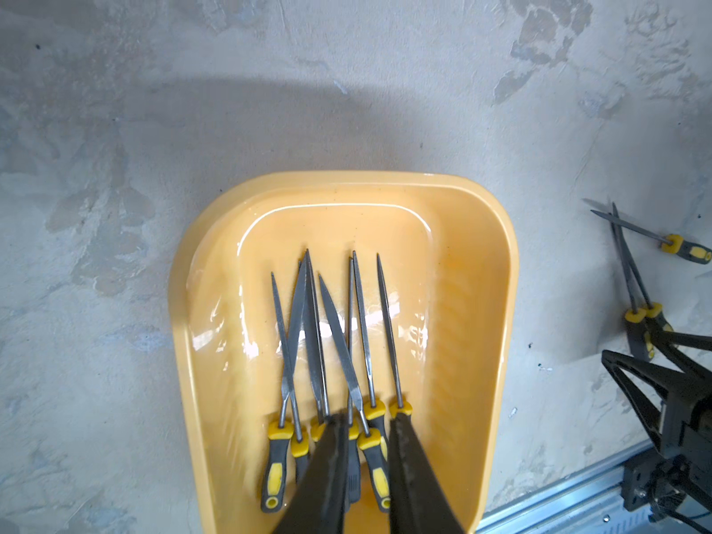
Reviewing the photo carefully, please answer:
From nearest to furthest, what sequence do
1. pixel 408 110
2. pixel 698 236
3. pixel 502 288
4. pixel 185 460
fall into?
1. pixel 502 288
2. pixel 408 110
3. pixel 185 460
4. pixel 698 236

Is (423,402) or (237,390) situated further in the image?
(423,402)

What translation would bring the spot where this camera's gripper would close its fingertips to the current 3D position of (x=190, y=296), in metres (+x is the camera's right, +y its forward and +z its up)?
(-0.072, 0.028, 0.038)

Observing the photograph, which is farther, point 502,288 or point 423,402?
point 423,402

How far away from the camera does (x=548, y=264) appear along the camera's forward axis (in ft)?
0.811

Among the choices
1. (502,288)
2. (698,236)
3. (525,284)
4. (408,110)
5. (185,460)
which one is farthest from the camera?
(698,236)

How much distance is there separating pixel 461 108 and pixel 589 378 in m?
0.290

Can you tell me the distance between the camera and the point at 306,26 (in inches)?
6.52

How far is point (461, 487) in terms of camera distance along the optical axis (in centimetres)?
20.9

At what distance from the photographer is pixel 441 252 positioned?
0.698ft

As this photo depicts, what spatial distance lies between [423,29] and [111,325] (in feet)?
0.816

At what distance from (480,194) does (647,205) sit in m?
0.242

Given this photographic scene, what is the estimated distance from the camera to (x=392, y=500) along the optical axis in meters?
0.072

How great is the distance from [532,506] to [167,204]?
44.6 centimetres

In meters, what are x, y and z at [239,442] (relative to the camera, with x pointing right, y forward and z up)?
(-0.075, 0.200, -0.105)

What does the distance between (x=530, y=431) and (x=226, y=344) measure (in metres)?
0.300

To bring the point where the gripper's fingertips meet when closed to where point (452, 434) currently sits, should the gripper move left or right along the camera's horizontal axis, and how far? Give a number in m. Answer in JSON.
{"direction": "right", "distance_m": 0.067}

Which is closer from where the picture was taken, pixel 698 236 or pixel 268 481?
pixel 268 481

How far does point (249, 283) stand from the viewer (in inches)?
7.47

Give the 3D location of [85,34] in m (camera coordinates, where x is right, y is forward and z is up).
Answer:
(-0.129, 0.147, 0.104)

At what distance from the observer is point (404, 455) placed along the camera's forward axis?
7.8 cm

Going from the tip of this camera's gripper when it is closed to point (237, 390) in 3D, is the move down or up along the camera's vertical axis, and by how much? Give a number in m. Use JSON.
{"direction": "down", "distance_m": 0.026}

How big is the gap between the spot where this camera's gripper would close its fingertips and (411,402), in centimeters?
16.0

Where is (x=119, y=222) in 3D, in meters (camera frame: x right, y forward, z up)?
(-0.128, 0.169, 0.023)

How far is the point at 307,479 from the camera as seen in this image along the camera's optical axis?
0.216 feet

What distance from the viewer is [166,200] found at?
172 mm

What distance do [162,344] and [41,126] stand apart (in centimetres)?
12.0
